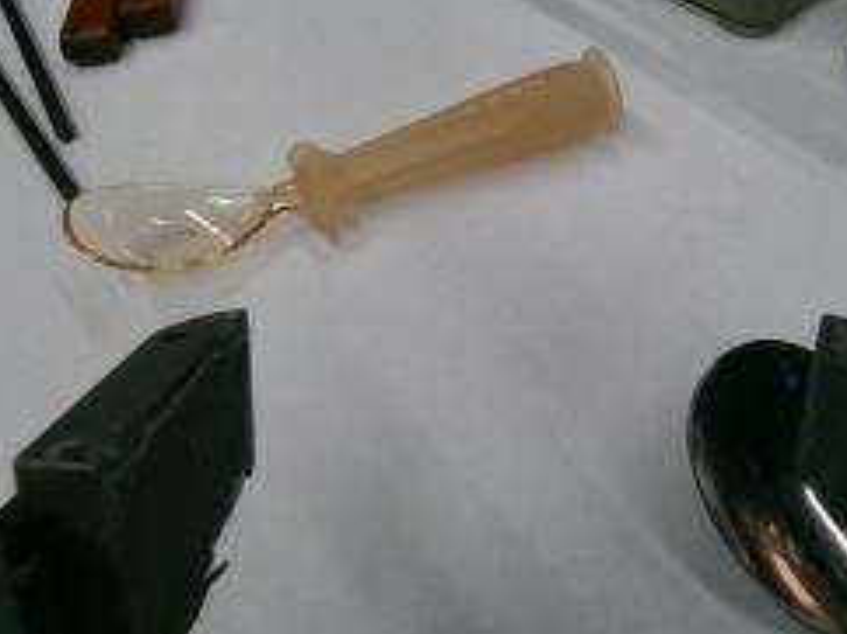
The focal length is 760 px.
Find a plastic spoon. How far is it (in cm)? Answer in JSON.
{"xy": [138, 225], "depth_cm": 18.3}
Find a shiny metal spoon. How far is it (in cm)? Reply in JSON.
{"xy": [803, 562], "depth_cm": 10.9}
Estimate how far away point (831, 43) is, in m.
0.204
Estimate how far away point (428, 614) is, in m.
0.124
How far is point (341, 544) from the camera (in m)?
0.132
